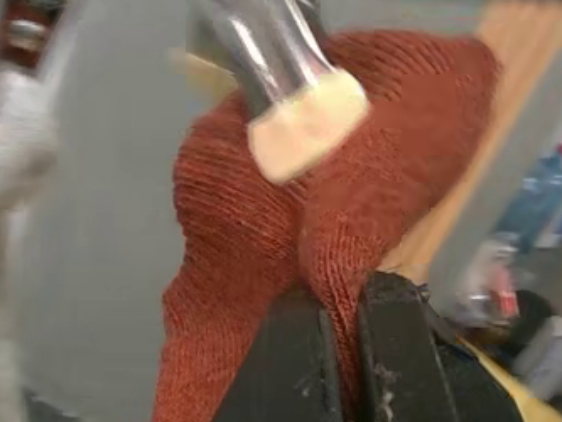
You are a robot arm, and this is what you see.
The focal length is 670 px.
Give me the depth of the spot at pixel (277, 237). About 0.110 metres.
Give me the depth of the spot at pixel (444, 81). About 0.121 metres.
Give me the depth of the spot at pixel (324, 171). About 0.110 metres.
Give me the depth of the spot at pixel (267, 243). About 0.111 metres.
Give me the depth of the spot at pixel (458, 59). About 0.127 metres.
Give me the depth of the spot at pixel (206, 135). About 0.128 metres.
